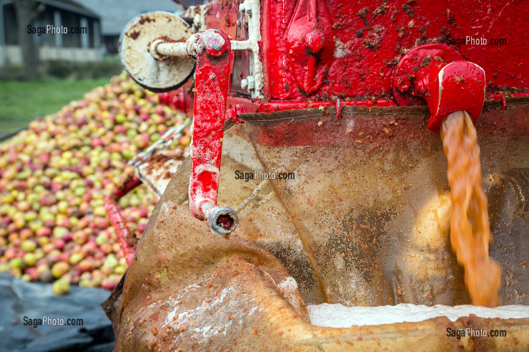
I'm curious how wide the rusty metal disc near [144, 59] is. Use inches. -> 5.5 inches
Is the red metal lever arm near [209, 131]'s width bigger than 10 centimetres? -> No
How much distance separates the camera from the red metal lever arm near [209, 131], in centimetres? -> 89.0 centimetres
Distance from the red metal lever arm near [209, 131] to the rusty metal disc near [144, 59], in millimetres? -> 390 millimetres
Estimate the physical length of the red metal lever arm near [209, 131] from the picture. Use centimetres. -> 26.6 centimetres
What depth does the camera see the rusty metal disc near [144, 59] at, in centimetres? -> 121.6 centimetres
